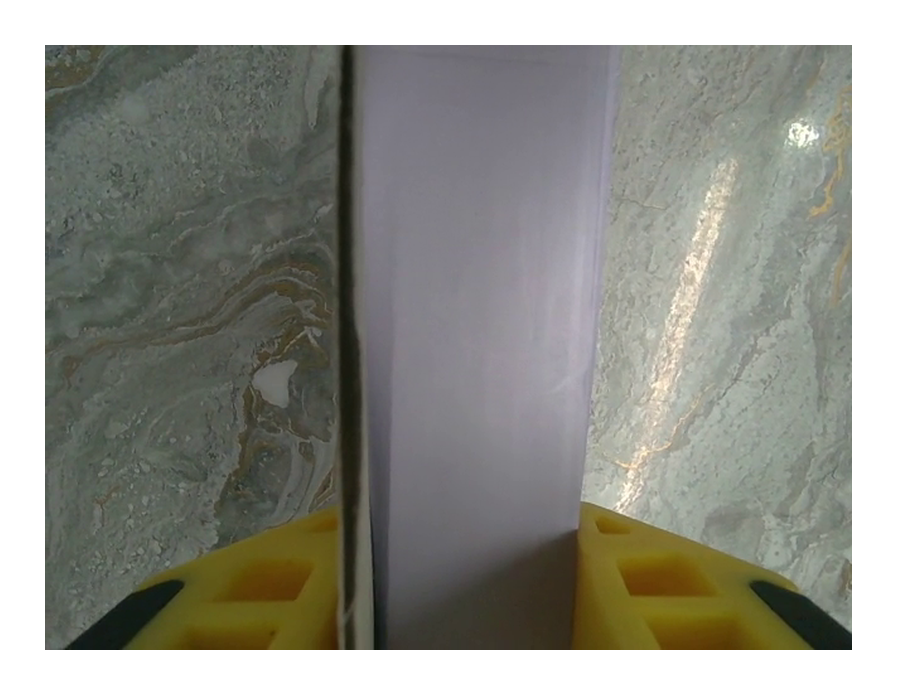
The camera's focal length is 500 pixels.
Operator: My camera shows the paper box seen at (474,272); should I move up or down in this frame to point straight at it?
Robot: Up.
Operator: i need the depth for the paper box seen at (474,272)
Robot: 6.8 centimetres.
